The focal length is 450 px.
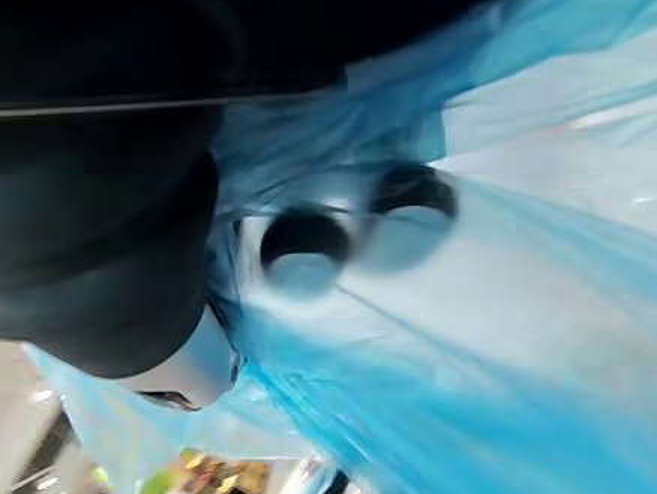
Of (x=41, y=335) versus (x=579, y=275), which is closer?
(x=41, y=335)

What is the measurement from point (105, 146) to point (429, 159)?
0.060 m

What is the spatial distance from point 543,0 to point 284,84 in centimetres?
6.3

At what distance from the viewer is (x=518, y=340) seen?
0.110 m

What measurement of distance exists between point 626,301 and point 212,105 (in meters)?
0.098

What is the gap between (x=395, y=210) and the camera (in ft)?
0.315

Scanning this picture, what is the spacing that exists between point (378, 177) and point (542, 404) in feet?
0.269

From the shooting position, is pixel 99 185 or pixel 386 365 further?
pixel 386 365

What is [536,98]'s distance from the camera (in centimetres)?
10.2

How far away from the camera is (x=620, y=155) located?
0.111 meters

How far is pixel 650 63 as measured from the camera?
0.106 m

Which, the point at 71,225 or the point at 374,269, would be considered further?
the point at 374,269

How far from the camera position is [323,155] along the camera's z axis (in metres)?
0.085

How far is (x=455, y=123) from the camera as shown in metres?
0.098

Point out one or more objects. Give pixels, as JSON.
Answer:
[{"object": "blue film", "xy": [576, 337]}]

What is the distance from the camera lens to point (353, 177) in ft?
0.300

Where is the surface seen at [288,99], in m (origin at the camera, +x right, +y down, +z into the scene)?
(-0.007, -0.024, 0.075)

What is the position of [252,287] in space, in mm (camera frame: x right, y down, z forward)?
(-17, 9, 99)
